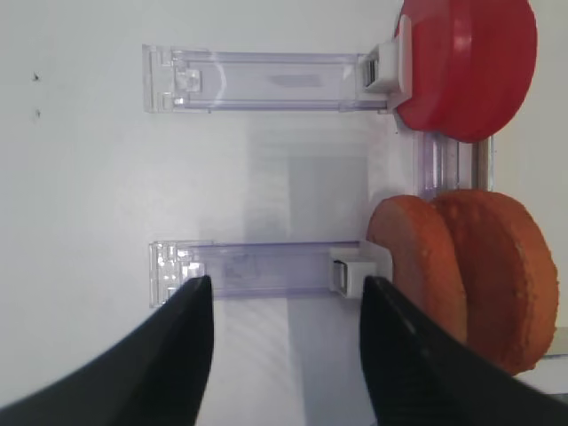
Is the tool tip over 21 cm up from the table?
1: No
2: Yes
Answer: 1
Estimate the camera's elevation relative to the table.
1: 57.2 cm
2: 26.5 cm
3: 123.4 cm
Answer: 2
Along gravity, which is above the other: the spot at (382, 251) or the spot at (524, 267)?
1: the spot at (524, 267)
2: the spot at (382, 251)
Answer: 1
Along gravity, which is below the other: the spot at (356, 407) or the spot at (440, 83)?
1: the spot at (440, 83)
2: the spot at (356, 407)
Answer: 2
